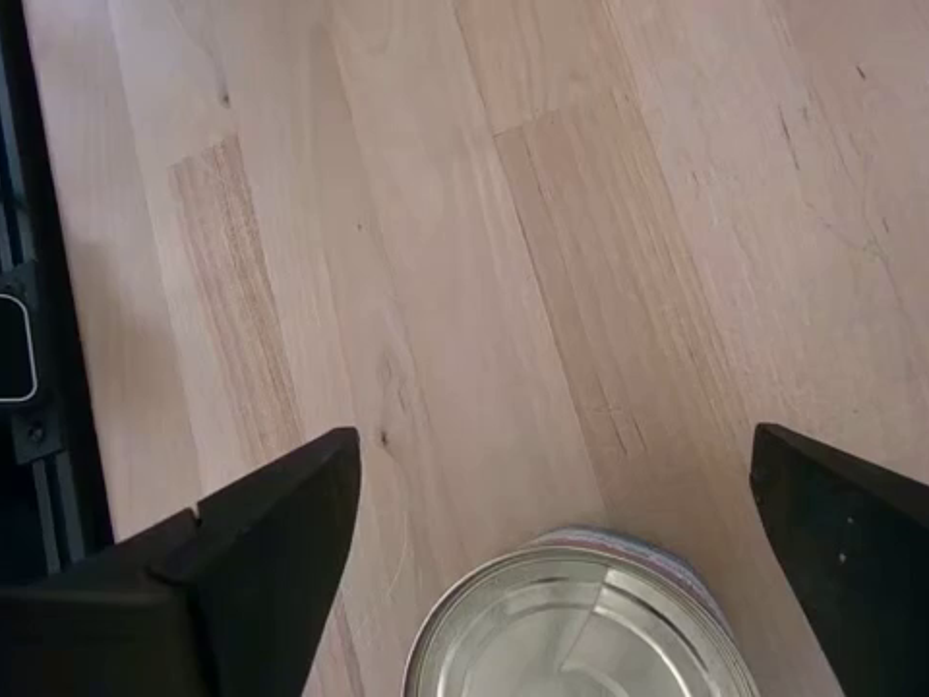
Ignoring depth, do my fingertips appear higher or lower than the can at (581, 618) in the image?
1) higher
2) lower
1
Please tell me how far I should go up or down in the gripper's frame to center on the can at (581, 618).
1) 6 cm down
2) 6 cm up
1
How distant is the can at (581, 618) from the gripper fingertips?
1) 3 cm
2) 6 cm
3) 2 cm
2
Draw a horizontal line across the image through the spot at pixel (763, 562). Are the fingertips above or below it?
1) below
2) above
2
